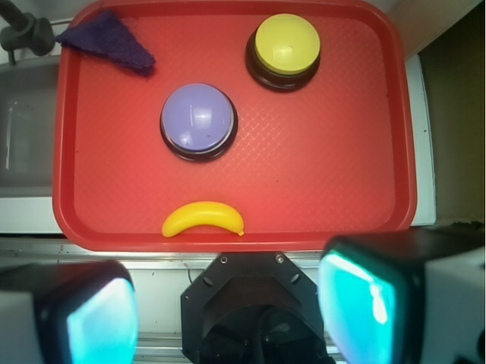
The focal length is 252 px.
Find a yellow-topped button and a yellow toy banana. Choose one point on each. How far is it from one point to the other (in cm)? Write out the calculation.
Yellow-topped button: pixel (285, 49), depth ≈ 25.8 cm
Yellow toy banana: pixel (201, 218), depth ≈ 25.9 cm
Difference across the image ≈ 19.8 cm
Depth difference = 25.9 − 25.8 = 0.1 cm
Total distance = √(difference across the image² + depth difference²) = √(19.8² + 0.1²) = 19.8 cm
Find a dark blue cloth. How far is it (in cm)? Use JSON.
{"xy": [106, 40], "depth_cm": 27.4}
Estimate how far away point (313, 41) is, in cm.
25.9
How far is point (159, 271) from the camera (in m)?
0.275
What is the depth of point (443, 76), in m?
0.268
